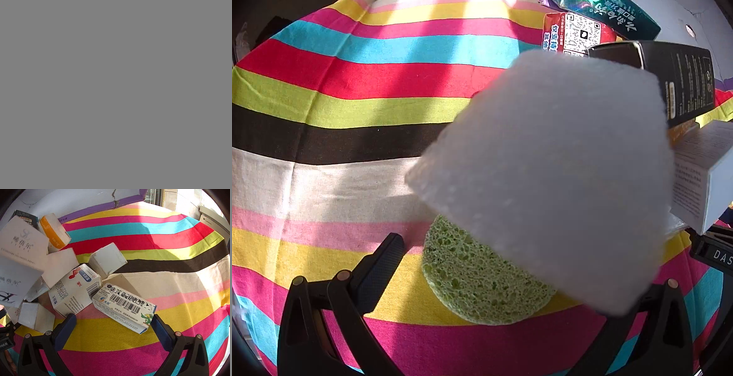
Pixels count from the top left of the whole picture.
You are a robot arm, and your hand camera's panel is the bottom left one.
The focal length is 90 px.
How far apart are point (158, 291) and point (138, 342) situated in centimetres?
8.0

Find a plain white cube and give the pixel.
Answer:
[107, 259]

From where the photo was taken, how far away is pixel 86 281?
3.99 inches

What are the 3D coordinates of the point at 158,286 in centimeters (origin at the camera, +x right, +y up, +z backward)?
(7.3, 0.1, -13.2)

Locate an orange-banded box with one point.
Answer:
(53, 231)

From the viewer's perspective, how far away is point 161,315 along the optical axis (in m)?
0.11

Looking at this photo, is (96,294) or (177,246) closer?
(96,294)

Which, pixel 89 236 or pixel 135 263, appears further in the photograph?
pixel 89 236

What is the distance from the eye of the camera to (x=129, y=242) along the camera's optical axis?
19.9 centimetres

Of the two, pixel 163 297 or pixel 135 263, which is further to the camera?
pixel 135 263

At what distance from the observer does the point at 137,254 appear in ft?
0.62

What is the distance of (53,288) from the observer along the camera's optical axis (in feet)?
0.32

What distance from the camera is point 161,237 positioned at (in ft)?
0.66

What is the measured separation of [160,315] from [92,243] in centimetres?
21.1

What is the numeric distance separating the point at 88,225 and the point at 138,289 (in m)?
0.24

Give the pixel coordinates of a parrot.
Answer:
(146, 319)

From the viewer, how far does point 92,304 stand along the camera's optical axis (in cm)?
12.4

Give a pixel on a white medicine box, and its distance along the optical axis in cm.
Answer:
[74, 291], 9.5 cm

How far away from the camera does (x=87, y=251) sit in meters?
0.19

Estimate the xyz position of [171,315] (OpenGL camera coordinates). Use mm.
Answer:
(83, -39, -104)

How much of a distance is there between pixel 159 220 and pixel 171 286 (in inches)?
9.83
